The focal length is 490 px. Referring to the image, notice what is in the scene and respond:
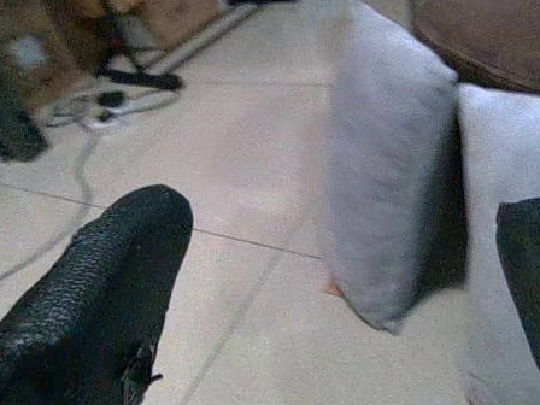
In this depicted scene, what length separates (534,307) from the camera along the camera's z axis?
0.285ft

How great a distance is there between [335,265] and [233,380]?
0.226 metres

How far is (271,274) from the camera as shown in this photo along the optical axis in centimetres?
86.6

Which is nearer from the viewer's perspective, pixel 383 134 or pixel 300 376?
pixel 383 134

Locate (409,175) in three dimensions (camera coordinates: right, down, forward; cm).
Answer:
(16.0, -3.1, 55.3)

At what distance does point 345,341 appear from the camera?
728mm

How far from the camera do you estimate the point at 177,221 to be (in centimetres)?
8.9

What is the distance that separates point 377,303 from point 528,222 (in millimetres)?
638

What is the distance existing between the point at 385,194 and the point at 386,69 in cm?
14.8

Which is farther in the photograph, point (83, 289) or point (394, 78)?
point (394, 78)

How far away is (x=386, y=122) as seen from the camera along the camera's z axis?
538 millimetres

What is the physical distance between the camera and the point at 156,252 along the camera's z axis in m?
0.083

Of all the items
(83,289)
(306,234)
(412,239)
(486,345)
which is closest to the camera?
(83,289)

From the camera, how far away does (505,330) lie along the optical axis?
45.1cm

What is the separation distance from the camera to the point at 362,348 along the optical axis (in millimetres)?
708

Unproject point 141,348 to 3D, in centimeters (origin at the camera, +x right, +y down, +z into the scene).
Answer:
(-2.0, 2.3, 7.8)

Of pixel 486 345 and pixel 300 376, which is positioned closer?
pixel 486 345

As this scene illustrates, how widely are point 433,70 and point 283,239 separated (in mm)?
496

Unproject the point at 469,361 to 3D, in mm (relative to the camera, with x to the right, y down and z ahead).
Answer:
(229, 181, 557)

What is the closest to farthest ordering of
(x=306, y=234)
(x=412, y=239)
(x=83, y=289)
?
(x=83, y=289) → (x=412, y=239) → (x=306, y=234)

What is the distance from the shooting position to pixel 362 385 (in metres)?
0.670

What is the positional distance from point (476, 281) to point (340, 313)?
0.308 m

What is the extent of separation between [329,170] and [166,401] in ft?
1.371
